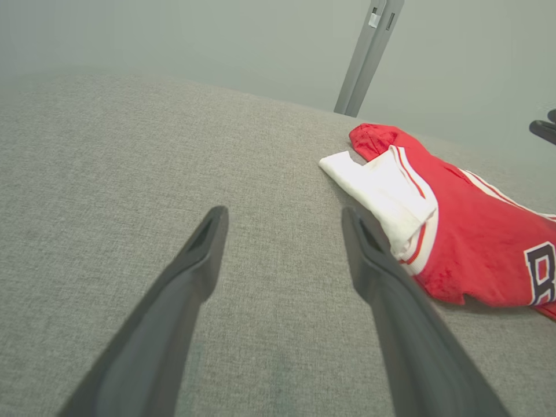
Prompt: If you stretched a string from the spot at pixel 22,387 straight to the spot at pixel 57,98, how long would it be?
1: 2774 mm
2: 621 mm
3: 1313 mm
4: 294 mm
Response: 4

Prompt: The spot at pixel 314,321 is how far from the spot at pixel 178,279?
1: 122 mm
2: 260 mm
Response: 1

Prompt: Of the spot at pixel 57,98 and the spot at pixel 22,387, is the latter farther from the camera?
1: No
2: Yes
Response: 1

Prompt: How far does the camera sit from the spot at pixel 515,98?
1: 1554 mm
2: 721 mm
Response: 2

